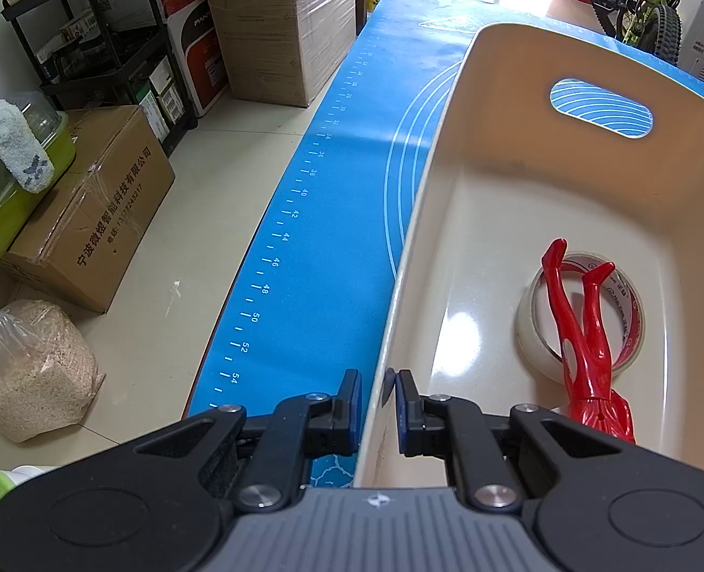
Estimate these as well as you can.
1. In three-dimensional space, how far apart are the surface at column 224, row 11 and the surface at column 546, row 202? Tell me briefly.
Somewhere around 902 millimeters.
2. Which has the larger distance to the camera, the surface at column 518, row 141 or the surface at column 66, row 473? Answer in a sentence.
The surface at column 518, row 141 is deeper.
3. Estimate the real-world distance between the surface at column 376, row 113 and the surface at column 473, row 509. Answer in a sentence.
It's about 323 millimeters.
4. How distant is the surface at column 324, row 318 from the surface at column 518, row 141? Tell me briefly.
Around 187 millimeters, point to point.
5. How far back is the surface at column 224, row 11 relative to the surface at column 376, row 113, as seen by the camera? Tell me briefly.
by 444 millimeters
